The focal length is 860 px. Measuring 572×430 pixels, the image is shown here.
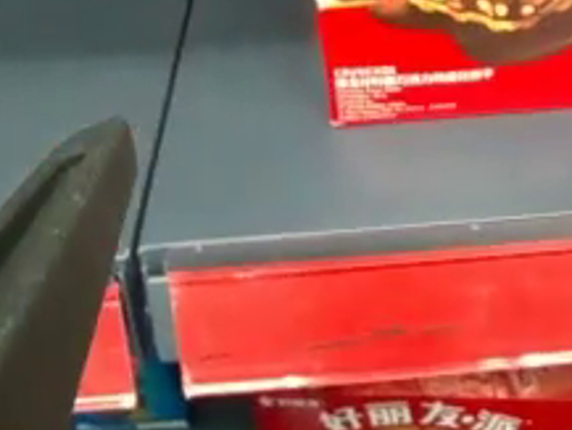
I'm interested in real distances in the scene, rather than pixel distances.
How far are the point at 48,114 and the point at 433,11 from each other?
15.2cm

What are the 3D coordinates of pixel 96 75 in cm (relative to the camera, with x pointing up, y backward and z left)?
(5.6, -35.6, 7.4)

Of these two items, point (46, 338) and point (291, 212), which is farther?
point (291, 212)

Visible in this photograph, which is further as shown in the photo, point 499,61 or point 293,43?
point 293,43

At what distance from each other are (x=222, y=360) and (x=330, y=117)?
94mm

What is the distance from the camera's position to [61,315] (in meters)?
0.101

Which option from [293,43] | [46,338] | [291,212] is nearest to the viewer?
[46,338]

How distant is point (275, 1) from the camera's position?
1.264ft

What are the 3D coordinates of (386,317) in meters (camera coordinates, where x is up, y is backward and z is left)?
(-0.032, -0.266, -0.032)

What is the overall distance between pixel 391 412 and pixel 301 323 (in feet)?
1.149

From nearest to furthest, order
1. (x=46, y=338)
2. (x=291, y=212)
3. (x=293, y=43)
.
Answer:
(x=46, y=338) → (x=291, y=212) → (x=293, y=43)

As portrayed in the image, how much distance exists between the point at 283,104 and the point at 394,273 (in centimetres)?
9.3

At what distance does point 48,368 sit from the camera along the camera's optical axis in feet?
0.319

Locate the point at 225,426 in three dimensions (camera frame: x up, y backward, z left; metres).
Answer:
(-0.166, -0.700, 0.044)

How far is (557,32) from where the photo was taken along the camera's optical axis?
0.290m

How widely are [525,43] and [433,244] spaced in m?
0.082

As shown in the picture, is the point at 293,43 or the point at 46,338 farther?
the point at 293,43

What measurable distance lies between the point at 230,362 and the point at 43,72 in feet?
0.521

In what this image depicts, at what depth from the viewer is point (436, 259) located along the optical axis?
0.858 feet

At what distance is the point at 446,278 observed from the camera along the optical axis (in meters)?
0.262

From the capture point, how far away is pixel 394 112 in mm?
306

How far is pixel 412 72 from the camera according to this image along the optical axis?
0.971ft

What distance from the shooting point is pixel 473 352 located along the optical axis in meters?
0.267
